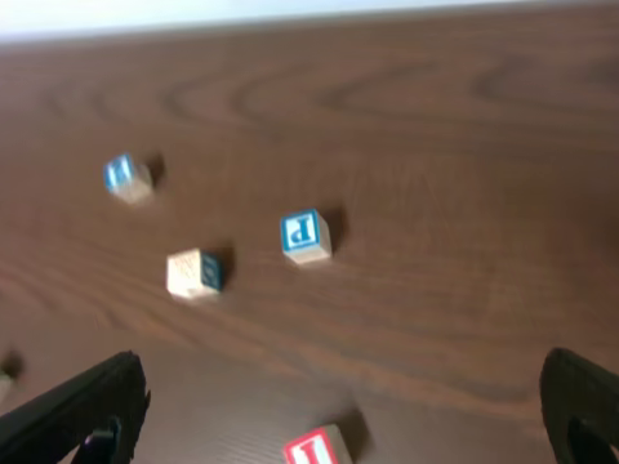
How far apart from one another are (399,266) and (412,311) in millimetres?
35

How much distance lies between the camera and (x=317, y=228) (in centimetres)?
31.1

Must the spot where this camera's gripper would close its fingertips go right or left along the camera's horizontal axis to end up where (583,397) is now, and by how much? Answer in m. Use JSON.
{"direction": "right", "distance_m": 0.046}

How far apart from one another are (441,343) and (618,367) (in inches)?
4.12

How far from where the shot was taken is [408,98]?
36.2cm

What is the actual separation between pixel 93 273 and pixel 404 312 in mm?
301

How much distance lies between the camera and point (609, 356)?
24.3 cm

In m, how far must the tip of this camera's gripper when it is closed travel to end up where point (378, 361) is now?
0.21

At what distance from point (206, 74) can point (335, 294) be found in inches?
11.65

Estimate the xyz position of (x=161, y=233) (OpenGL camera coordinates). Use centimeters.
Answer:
(-13.9, -0.2, -40.5)

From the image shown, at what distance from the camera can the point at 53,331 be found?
407mm

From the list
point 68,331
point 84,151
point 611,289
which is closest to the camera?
point 611,289

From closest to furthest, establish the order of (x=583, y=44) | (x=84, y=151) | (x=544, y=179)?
1. (x=544, y=179)
2. (x=583, y=44)
3. (x=84, y=151)

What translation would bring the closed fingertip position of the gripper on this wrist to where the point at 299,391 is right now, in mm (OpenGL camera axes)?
(-13, -81, -209)

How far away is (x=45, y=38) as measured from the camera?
61.5 centimetres

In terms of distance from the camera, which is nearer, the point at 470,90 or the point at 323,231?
the point at 323,231

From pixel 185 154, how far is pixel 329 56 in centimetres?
17.5

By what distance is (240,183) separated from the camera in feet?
1.29

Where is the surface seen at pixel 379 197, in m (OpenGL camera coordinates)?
(0.058, 0.028, -0.337)

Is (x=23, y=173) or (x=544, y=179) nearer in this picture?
(x=544, y=179)

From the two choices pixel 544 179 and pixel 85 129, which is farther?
pixel 85 129

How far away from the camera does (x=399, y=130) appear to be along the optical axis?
1.161 feet

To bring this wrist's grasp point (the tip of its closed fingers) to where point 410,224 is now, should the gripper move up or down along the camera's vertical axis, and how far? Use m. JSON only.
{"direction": "up", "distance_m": 0.040}

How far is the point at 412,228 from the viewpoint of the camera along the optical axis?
1.042 ft

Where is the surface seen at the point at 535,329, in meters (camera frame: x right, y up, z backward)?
(0.148, -0.064, -0.263)

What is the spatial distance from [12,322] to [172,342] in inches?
7.60

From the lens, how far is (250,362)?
1.069ft
